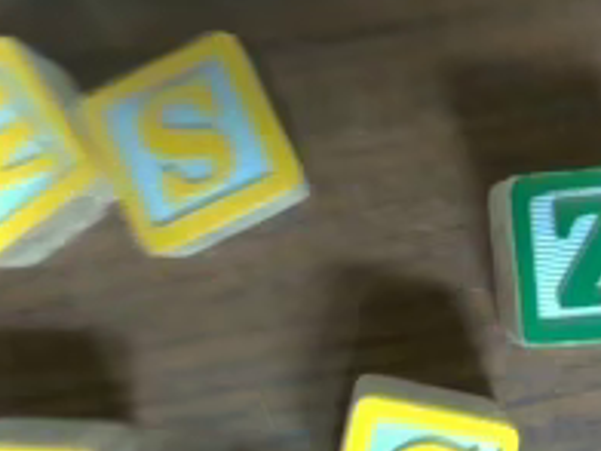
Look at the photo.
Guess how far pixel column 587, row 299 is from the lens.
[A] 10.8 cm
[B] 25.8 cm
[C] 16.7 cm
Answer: C
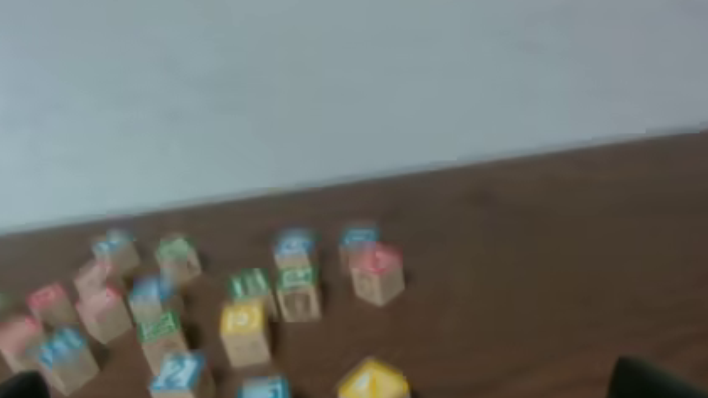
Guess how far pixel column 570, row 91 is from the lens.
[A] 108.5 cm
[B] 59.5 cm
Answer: B
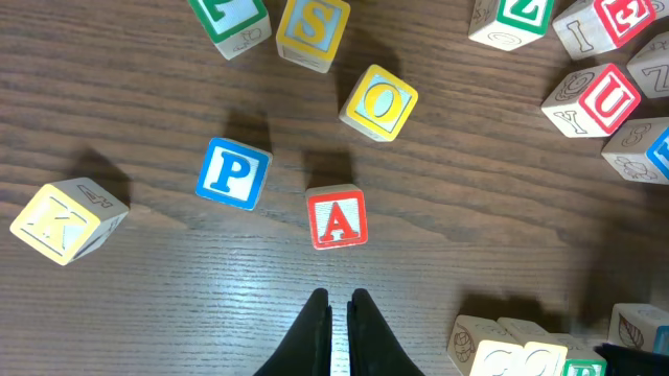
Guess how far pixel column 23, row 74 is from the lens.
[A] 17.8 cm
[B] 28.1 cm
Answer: A
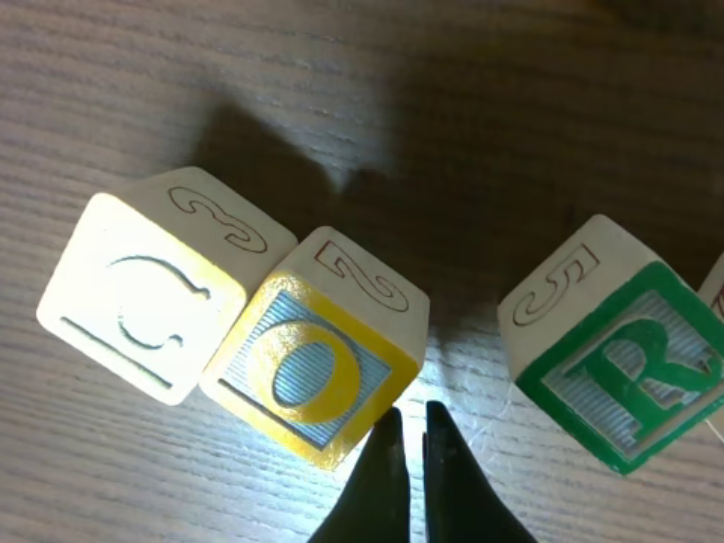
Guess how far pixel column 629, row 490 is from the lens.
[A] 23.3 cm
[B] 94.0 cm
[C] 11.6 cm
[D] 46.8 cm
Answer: C
